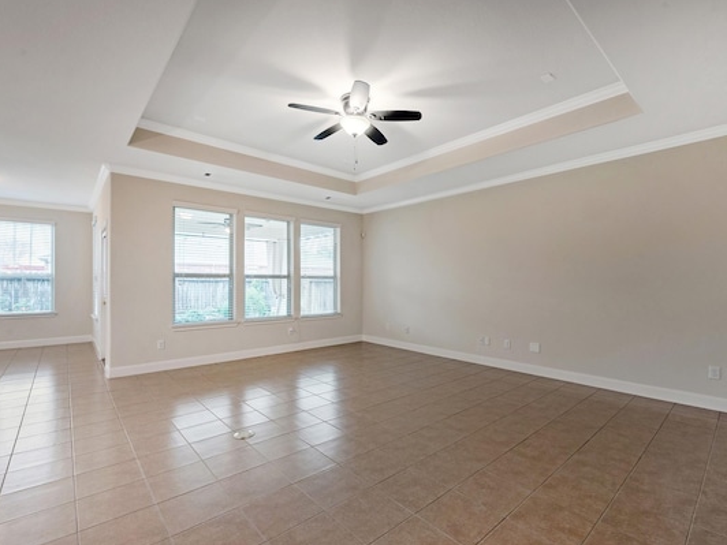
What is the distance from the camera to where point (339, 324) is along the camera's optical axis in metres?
7.18

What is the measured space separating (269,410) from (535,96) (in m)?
3.92

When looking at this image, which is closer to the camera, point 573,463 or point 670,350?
point 573,463

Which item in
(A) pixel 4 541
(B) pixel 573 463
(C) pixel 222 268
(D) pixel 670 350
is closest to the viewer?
(A) pixel 4 541

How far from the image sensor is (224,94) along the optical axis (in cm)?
347

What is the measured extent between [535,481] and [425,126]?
3.51m

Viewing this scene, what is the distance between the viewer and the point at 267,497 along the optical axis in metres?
2.17

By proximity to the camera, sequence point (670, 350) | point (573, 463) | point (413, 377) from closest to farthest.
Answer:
point (573, 463)
point (670, 350)
point (413, 377)

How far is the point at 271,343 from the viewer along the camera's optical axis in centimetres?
623

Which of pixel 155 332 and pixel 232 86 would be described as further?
pixel 155 332

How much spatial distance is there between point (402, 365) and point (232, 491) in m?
3.45

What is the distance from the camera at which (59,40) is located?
230cm

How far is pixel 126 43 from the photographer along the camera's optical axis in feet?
7.63

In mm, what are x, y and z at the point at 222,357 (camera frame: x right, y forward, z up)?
(-2147, 5662, -1295)

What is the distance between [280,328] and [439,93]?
4.51 metres

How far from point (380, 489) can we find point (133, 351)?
4.14 meters

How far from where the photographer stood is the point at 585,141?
3733 millimetres

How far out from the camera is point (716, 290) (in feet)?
11.3

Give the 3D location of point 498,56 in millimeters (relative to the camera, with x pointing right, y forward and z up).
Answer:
(1038, 2773, 1657)

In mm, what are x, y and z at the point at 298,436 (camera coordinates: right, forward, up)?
(-528, 3026, -1351)

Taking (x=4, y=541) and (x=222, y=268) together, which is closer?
(x=4, y=541)

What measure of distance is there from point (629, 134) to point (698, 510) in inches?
128

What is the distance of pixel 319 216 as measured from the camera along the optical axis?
6905 millimetres
